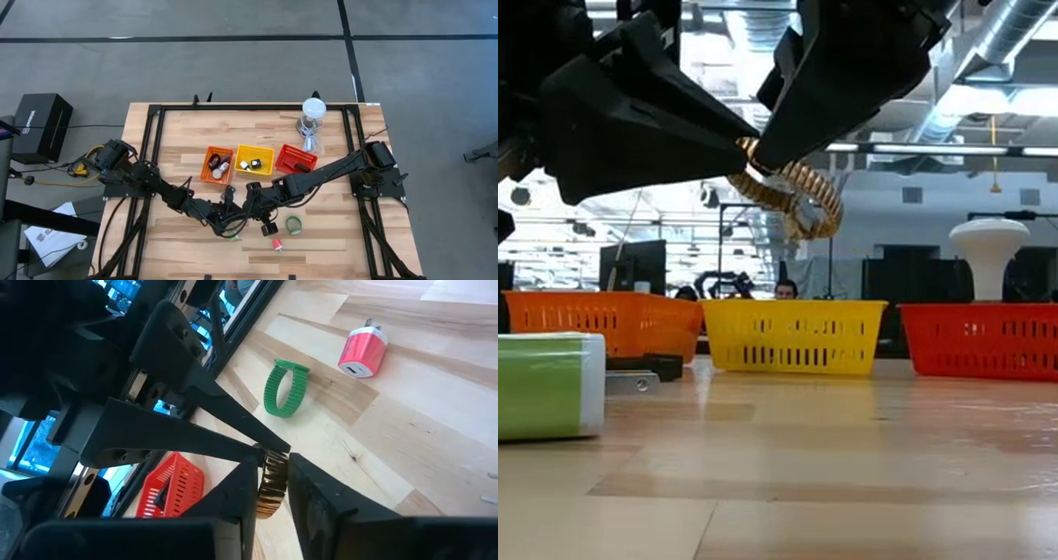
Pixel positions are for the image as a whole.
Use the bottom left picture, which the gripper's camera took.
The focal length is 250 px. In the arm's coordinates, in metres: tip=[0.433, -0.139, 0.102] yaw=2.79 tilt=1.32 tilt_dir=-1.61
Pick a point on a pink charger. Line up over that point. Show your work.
Pink charger: at (362, 351)
Going straight down, the gripper lands at: (399, 533)
Error right in the picture: about 0.043 m (measured in the arm's xy plane; from this camera angle, the point appears left of the landing spot)
Error up in the picture: about 0.129 m
Picture right, in the arm's axes = (cos(yaw), sin(yaw)) = (cos(2.79), sin(2.79)) = (-0.939, 0.344)
Picture up, in the arm's axes = (-sin(yaw), cos(yaw)) = (-0.344, -0.939)
Move = error right * picture right + error up * picture up = 0.043 * (-0.939, 0.344) + 0.129 * (-0.344, -0.939) = (-0.085, -0.106) m
Goal = tip + move = (0.433, -0.139) + (-0.085, -0.106) = (0.348, -0.245) m
Length of the move = sqrt((-0.085)^2 + (-0.106)^2) = 0.136 m
Lined up before moving (within 0.02 m)? 0.136 >= 0.02, so no
